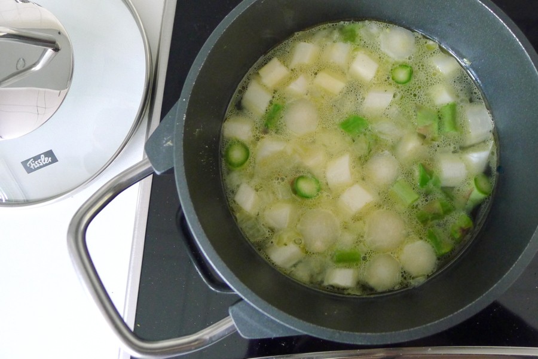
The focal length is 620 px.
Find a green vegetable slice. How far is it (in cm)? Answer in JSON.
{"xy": [479, 191], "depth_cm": 39.5}
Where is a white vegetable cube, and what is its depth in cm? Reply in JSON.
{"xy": [318, 230], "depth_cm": 39.0}
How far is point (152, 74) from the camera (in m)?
0.408
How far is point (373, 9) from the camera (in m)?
0.404
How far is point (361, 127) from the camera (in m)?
0.400
